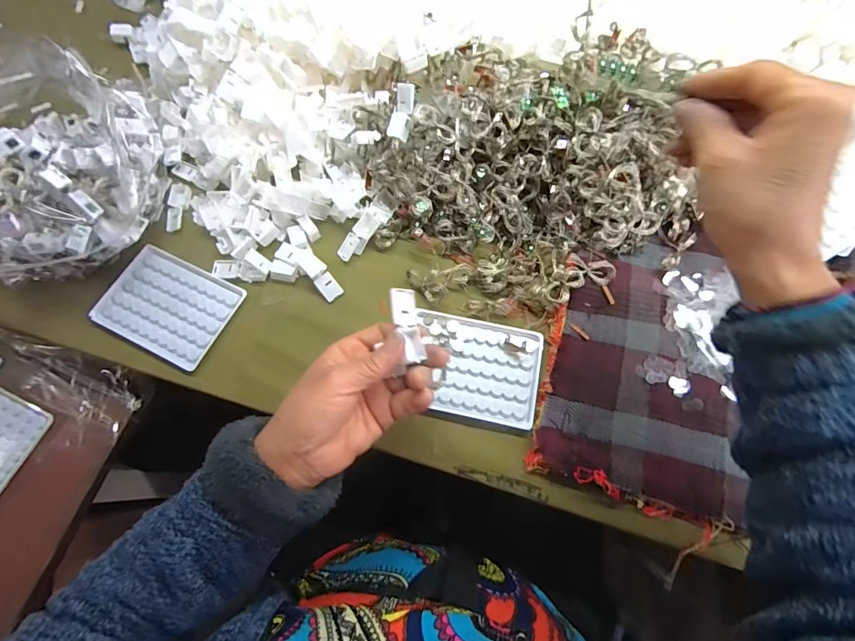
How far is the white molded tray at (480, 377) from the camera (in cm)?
39.1
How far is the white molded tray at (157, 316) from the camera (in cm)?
41.9
